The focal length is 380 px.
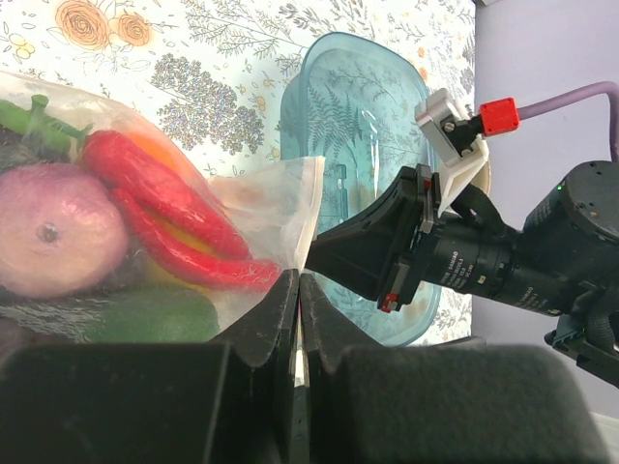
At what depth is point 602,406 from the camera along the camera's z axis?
64.3 cm

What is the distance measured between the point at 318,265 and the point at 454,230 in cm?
11.2

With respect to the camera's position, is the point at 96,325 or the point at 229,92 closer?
the point at 96,325

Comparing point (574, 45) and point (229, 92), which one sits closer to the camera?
point (229, 92)

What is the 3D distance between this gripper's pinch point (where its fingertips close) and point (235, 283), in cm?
10.6

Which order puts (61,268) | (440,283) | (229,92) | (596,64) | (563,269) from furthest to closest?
(596,64)
(229,92)
(440,283)
(563,269)
(61,268)

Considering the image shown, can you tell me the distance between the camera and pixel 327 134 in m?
0.495

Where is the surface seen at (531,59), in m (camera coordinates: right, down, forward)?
(0.468, -0.359, 0.764)

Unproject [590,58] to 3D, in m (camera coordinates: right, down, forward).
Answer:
(0.534, -0.328, 0.694)

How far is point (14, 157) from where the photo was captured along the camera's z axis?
23.8cm

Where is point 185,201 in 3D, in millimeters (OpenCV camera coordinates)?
(-74, -22, 241)

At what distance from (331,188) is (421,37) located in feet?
1.200

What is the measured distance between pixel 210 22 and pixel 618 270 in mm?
401

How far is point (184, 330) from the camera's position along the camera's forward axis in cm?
23.6

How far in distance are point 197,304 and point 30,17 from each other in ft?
0.831

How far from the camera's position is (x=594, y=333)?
241 millimetres

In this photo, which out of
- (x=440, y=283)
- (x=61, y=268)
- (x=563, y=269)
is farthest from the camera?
(x=440, y=283)

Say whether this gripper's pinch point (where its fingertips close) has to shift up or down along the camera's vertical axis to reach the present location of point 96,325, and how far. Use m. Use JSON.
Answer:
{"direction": "down", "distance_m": 0.035}

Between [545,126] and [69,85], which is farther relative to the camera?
[545,126]

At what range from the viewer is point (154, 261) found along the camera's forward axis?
23.9cm

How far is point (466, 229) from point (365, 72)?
14.52 inches

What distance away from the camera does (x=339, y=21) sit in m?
0.514

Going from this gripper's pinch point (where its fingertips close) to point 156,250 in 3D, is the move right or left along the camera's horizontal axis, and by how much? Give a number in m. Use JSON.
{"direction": "left", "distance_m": 0.090}

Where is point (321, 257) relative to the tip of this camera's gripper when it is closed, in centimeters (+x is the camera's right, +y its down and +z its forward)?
(1.8, 0.0, 16.7)

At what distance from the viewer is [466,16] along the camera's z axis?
2.543 ft

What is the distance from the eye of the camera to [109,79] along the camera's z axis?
0.320 meters
